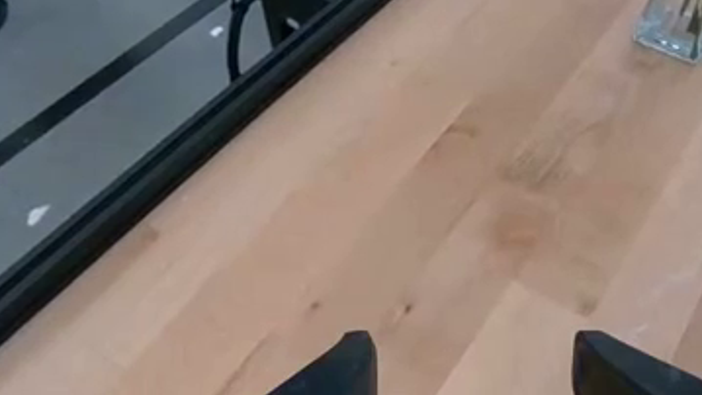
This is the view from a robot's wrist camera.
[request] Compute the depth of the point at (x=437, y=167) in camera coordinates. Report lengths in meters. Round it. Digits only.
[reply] 0.42
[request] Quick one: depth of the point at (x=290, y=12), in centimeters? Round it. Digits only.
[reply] 112
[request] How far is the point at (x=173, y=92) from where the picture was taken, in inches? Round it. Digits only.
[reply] 72
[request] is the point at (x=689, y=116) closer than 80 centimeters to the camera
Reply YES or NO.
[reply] YES.
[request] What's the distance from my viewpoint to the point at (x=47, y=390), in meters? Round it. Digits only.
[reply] 0.35
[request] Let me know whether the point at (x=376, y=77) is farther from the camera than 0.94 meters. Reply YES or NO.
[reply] NO.
